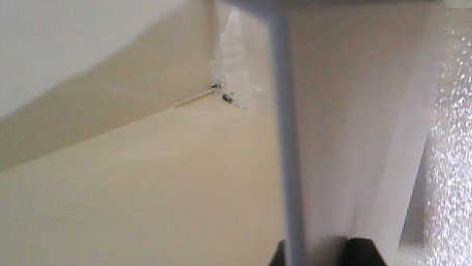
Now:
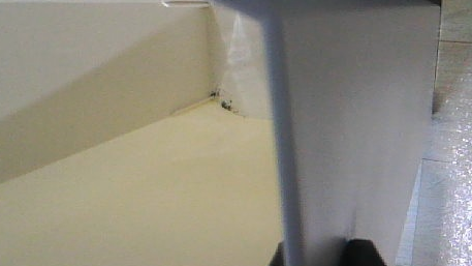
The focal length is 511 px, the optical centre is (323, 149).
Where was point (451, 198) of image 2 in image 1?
[434, 154]
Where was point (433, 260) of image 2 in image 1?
[419, 213]
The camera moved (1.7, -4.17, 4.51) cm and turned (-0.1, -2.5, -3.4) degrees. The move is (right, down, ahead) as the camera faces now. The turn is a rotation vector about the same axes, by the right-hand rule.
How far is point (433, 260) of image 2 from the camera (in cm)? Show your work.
Match in image 1: (419, 213)
Lens distortion: small
With the camera's turn undone = (419, 213) rotated by (0.1, 2.5, 3.4) degrees = (438, 219)
Parallax in y = 219 - 260 = -41 px
Pixels from centre = 219 - 149 = 70 px
Depth = (focal length * move down - pixels from centre * move ahead) / parallax = (511 * (-4.17) - 70 * 4.51) / (-41) = (-2130.87 - 315.7) / (-41) = -2446.57 / (-41) = 59.7 cm
